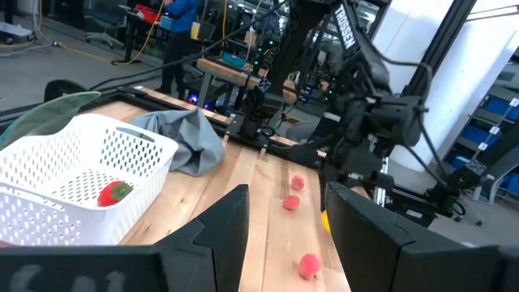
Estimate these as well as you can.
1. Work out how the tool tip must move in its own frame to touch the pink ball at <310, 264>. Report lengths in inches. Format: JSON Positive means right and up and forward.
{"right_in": 2.2, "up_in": -8.6, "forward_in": 7.5}
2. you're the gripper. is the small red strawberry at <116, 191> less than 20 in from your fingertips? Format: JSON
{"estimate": true}
